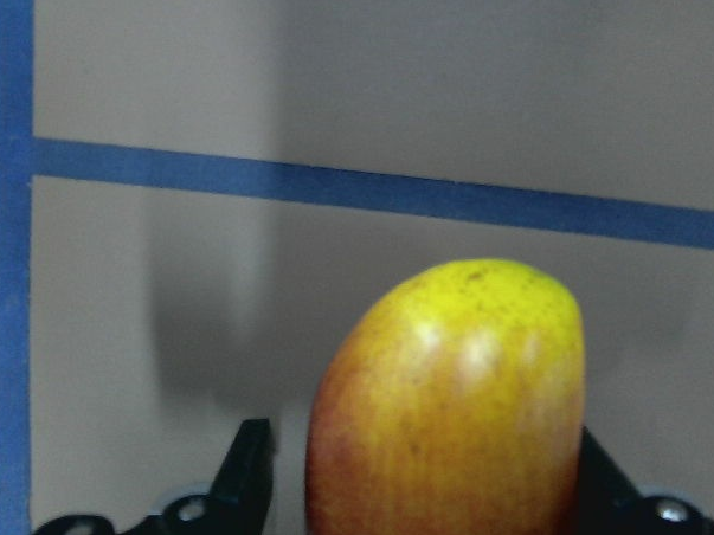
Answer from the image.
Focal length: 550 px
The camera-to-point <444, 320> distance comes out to 5 inches.
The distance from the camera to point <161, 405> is 6 inches.
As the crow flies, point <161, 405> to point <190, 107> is 3 inches.
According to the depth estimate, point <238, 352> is 6 inches from the camera.
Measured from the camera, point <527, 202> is 6 inches away.
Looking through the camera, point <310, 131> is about 6 inches away.
